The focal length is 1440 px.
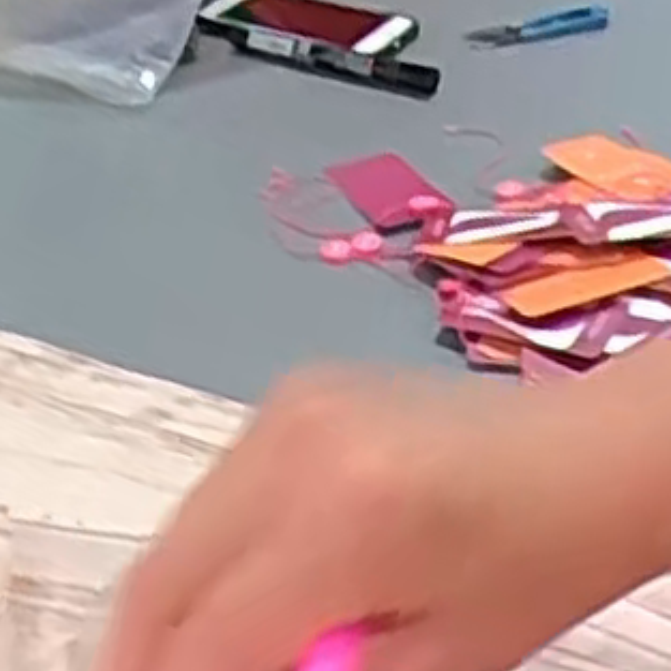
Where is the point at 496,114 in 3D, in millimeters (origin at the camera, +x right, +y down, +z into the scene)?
(108, -149, 962)

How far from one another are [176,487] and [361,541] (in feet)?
0.921

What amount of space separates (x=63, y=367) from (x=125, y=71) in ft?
0.885

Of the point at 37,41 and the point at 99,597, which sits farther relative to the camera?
the point at 37,41

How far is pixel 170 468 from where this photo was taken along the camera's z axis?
0.570 m

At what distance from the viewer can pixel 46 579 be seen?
51.0 centimetres

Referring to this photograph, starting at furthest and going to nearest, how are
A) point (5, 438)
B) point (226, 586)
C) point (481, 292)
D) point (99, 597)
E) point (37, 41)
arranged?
1. point (37, 41)
2. point (481, 292)
3. point (5, 438)
4. point (99, 597)
5. point (226, 586)

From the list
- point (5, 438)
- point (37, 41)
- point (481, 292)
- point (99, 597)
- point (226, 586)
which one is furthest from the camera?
point (37, 41)

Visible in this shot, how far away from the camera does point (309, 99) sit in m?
0.861

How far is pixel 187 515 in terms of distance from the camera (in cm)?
29.9

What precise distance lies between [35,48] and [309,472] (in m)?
0.638

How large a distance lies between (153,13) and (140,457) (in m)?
0.397

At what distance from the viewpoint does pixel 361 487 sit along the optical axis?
291 millimetres

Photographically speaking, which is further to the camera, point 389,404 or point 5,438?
point 5,438

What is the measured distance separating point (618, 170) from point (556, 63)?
196mm

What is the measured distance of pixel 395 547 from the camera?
287 mm

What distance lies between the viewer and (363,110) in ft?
2.802

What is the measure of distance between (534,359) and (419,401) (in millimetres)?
310

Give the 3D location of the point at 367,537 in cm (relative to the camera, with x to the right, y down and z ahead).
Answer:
(0.6, 3.9, 28.6)

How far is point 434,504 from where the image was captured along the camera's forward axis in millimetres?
289

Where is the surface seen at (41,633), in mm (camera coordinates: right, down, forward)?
(-95, 97, 490)

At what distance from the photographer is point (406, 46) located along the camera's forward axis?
2.957 feet
